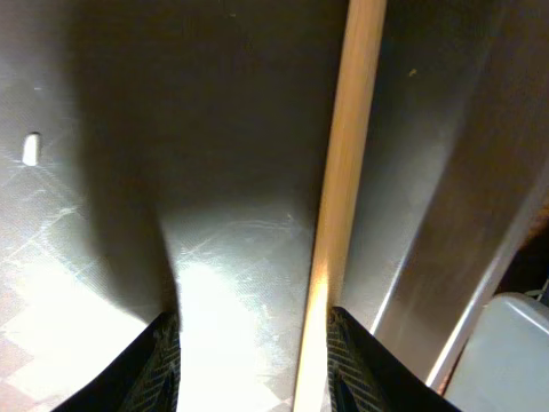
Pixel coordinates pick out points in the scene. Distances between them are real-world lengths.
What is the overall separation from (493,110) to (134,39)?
77mm

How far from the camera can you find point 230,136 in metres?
0.078

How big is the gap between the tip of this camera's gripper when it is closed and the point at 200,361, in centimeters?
1.9

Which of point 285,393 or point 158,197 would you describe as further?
point 285,393

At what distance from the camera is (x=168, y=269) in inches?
3.49

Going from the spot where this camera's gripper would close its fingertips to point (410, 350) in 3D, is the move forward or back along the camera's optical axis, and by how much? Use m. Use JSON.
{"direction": "forward", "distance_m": 0.020}

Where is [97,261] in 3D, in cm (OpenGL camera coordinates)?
(-4.1, -1.3, -8.4)

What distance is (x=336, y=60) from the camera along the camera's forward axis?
7.5 centimetres

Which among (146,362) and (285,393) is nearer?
(146,362)

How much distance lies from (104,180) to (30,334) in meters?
0.048

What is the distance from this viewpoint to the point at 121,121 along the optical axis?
2.83 inches

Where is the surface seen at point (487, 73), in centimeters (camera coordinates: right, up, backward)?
(4.6, 2.8, -8.2)

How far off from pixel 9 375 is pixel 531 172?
0.463ft

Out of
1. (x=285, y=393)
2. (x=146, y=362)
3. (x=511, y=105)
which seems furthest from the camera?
(x=285, y=393)

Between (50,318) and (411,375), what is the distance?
3.23 inches

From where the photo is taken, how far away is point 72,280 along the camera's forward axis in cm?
8.5

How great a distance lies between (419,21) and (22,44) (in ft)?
0.247

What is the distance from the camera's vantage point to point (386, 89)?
0.263ft

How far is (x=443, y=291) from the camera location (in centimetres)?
10.6

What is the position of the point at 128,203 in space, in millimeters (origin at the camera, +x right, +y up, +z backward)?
(-32, 1, -79)

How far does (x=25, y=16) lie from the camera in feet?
0.201

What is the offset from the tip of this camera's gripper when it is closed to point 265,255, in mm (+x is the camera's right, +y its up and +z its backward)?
(4, 22, 3)

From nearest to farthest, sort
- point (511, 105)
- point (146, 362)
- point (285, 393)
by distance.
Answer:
point (146, 362) < point (511, 105) < point (285, 393)

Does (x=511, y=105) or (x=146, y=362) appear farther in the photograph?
(x=511, y=105)

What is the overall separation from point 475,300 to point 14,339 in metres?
0.124

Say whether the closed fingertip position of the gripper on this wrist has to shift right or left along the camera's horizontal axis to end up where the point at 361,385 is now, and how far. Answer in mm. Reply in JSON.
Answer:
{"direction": "right", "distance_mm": 23}

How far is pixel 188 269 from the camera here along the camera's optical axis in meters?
0.090
